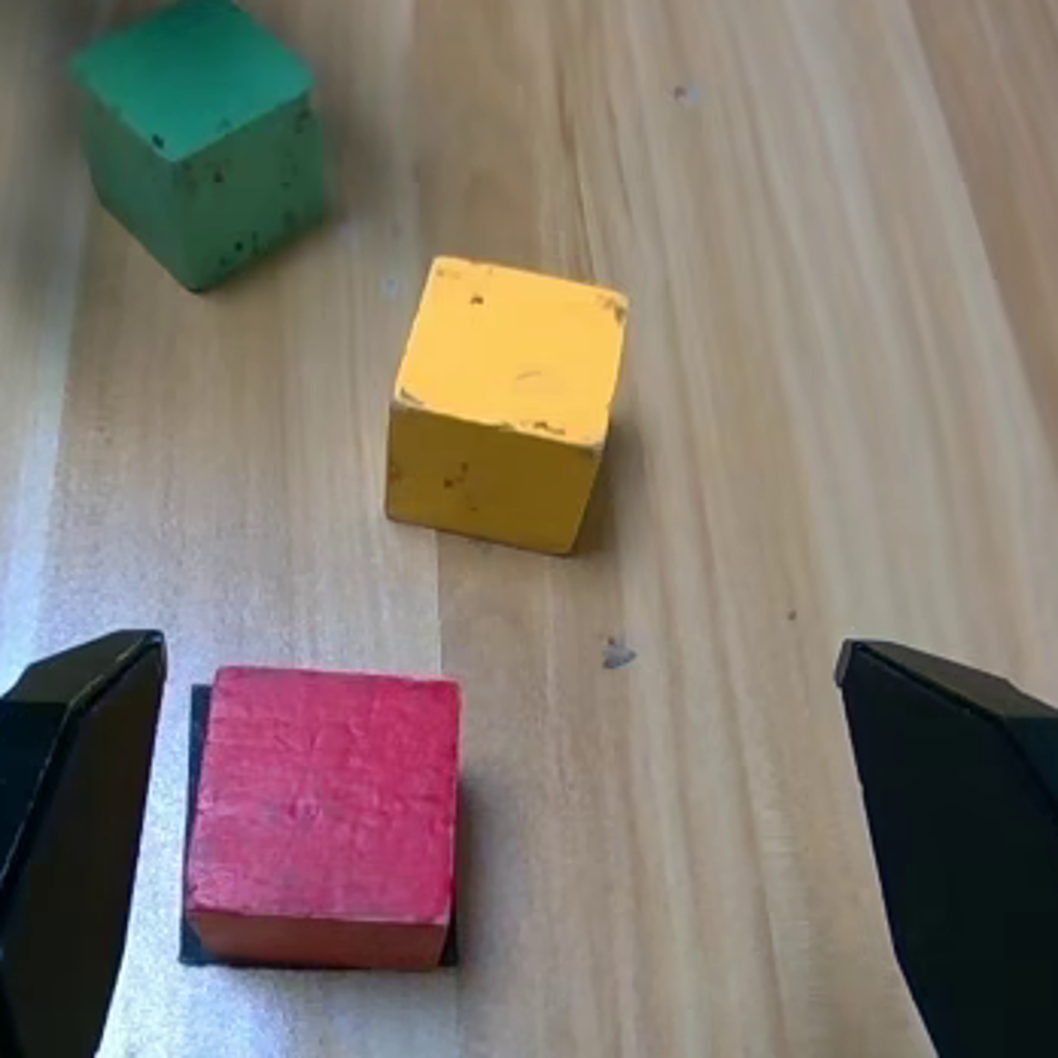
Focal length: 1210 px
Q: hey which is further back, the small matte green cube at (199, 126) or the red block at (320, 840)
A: the small matte green cube
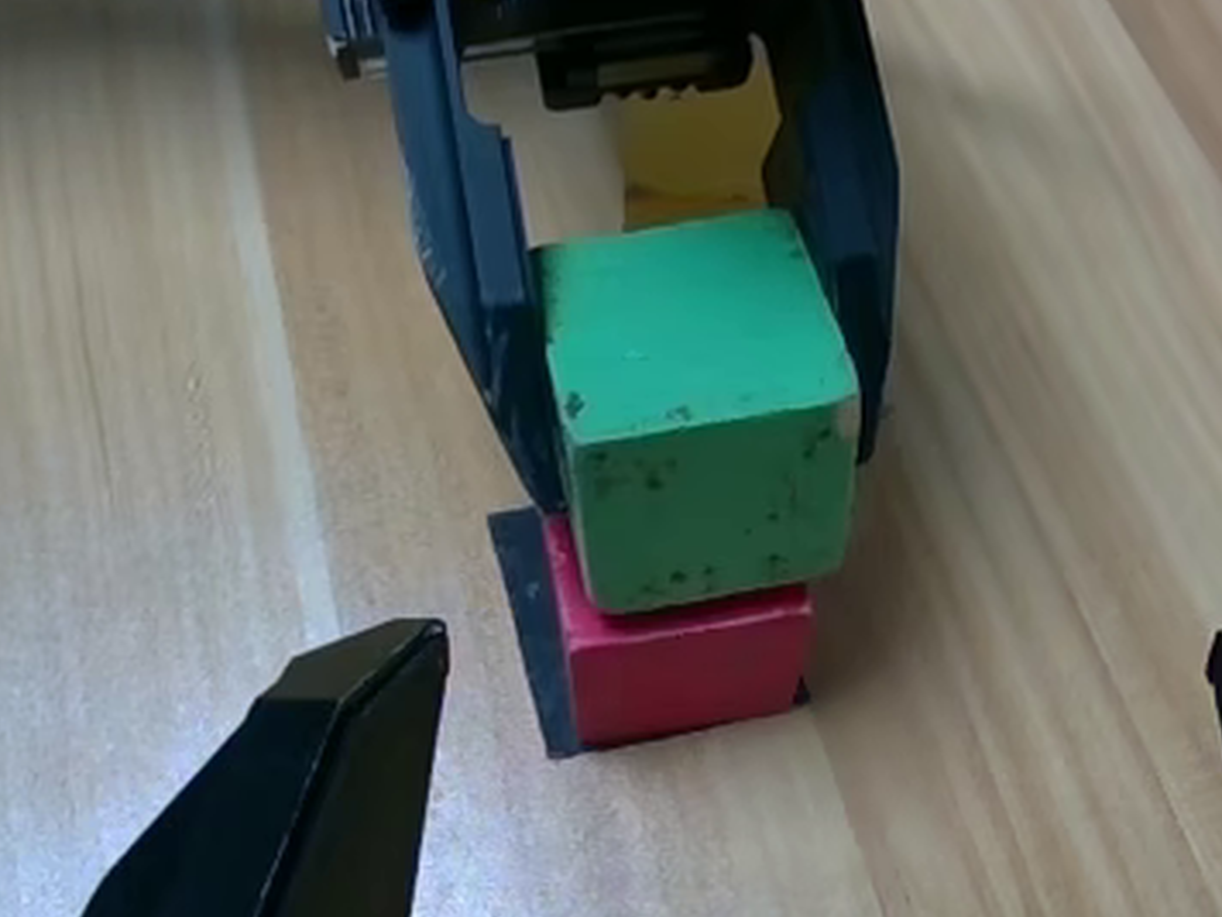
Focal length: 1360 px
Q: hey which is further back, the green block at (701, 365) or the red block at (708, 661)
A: the red block
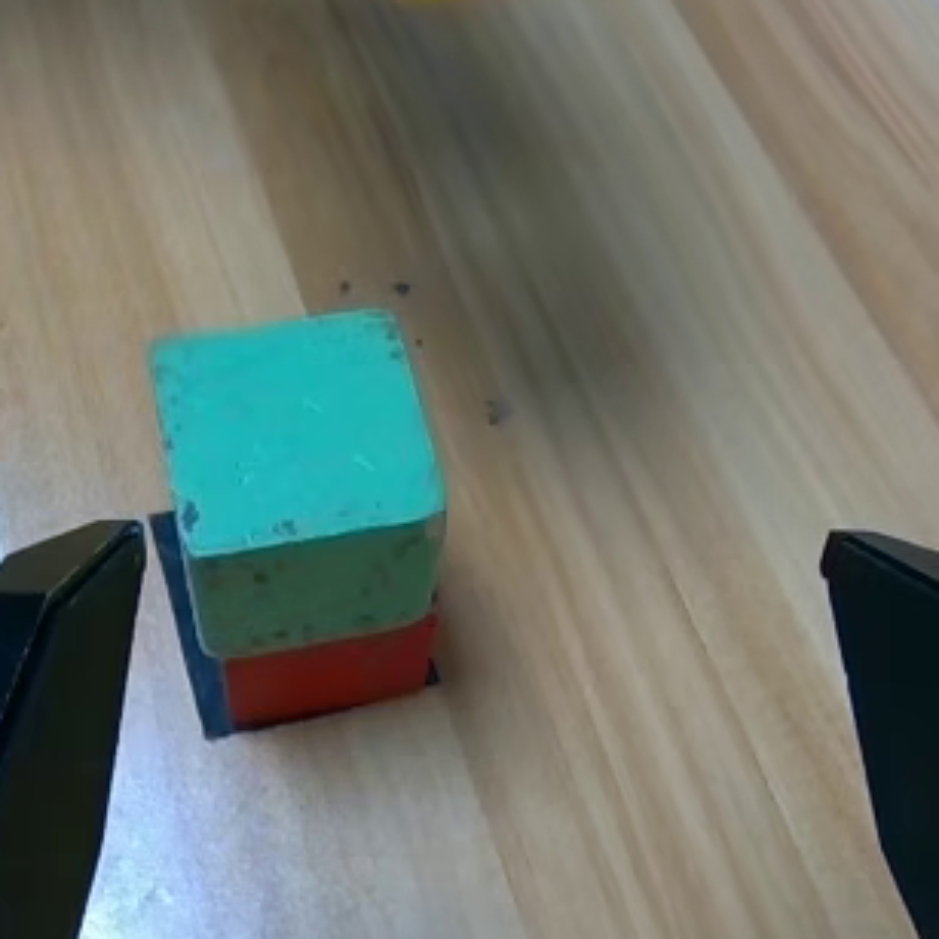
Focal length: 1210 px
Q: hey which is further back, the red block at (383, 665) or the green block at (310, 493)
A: the red block
